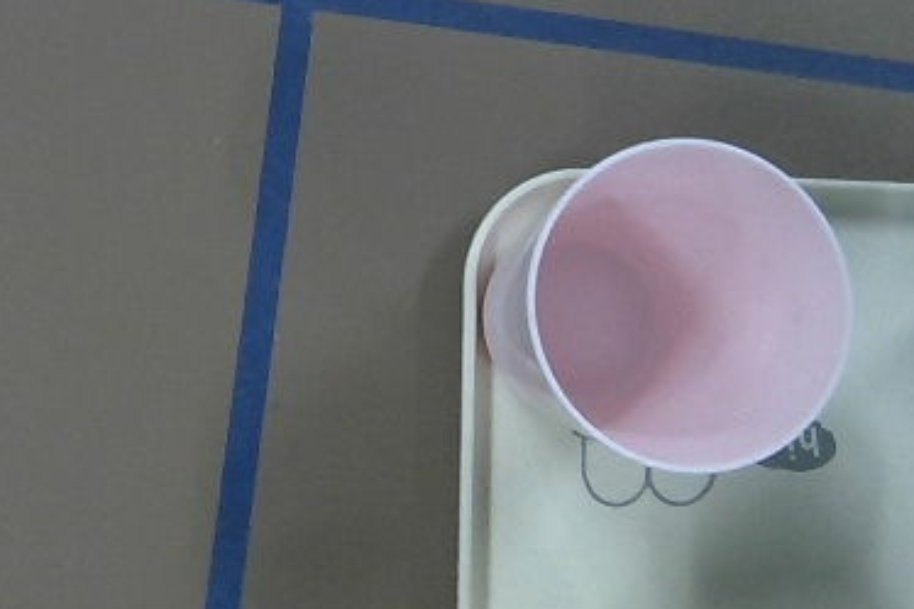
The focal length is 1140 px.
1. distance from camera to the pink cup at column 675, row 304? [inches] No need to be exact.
13 in.
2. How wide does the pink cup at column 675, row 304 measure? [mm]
88 mm.
